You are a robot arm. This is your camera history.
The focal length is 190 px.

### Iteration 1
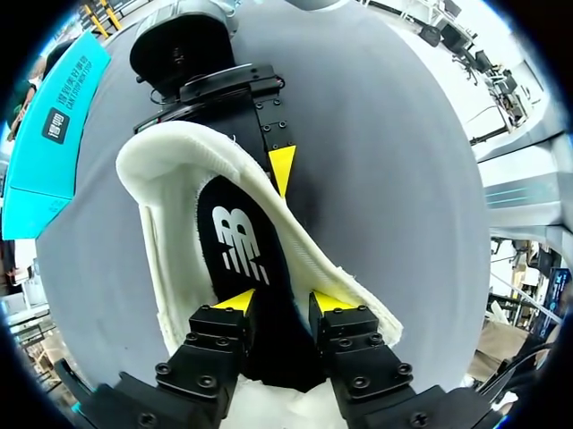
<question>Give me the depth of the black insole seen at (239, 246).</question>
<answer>12.2 cm</answer>

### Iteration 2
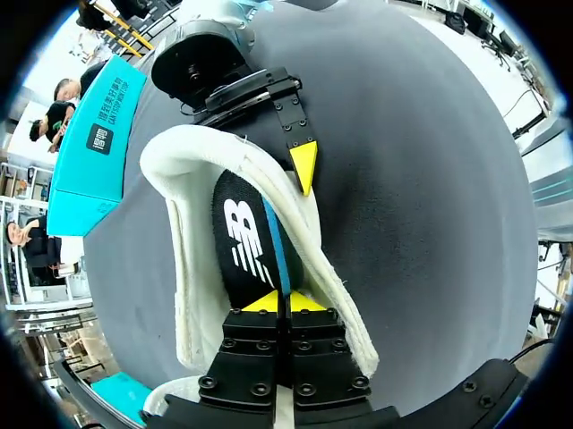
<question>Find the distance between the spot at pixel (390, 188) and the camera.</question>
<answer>14.7 cm</answer>
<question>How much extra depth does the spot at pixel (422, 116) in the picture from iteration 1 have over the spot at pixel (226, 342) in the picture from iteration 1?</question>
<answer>12.0 cm</answer>
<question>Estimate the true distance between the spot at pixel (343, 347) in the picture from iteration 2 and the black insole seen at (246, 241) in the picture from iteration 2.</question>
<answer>8.5 cm</answer>
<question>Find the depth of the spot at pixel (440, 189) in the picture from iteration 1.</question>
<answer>18.0 cm</answer>
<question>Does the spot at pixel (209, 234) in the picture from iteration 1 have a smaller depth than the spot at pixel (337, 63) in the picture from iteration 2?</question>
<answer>Yes</answer>
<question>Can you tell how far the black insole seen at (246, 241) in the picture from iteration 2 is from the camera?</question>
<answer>12.0 cm</answer>
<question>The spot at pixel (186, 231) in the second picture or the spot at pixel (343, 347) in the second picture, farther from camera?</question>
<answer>The spot at pixel (186, 231) in the second picture</answer>
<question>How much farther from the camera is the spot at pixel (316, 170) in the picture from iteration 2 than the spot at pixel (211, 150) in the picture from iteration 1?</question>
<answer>9.9 cm</answer>
